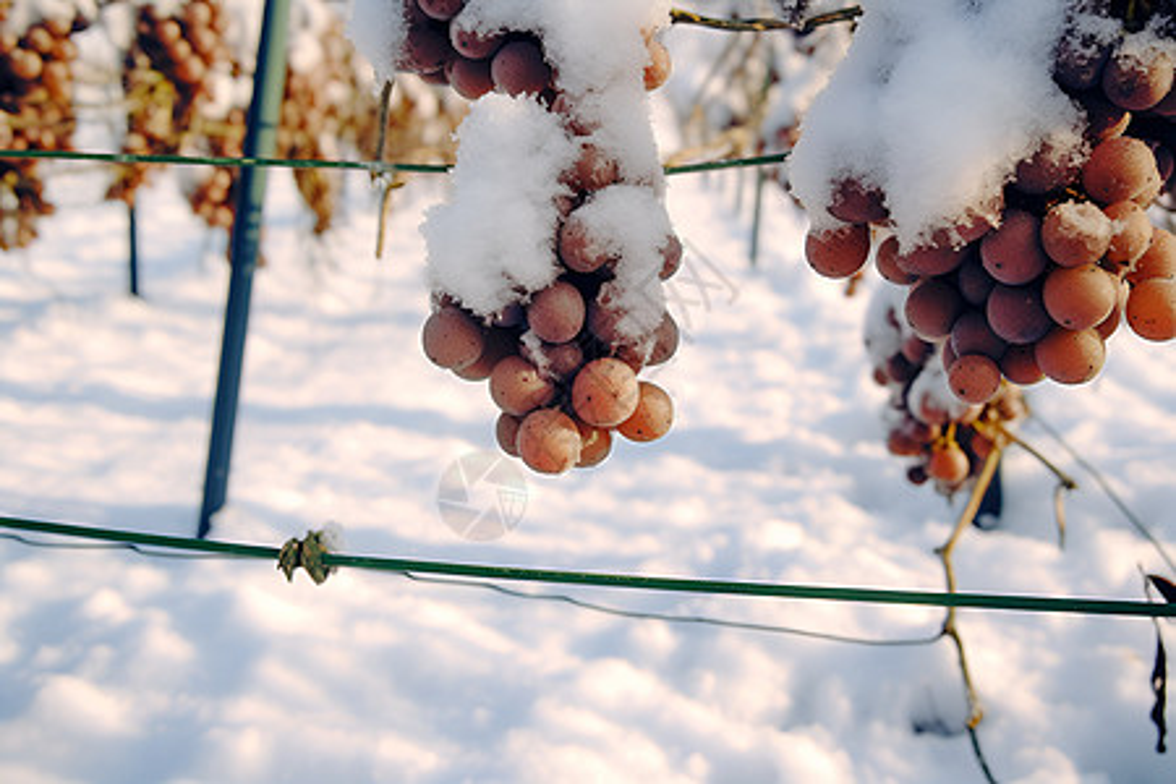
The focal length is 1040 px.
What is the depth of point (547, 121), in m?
0.227
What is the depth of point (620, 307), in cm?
22.6
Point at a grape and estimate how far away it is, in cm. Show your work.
Location: (1122, 171)
Endpoints: (1083, 168), (1159, 173)
Size in the image = √((1159 − 1083)² + (173 − 168)²) = 76 px
Actual size ≈ 1.5 cm
Depth = focal length × actual size / size in the image = 1040 × 1.5 / 76 = 20.5 cm
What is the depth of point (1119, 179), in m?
0.205
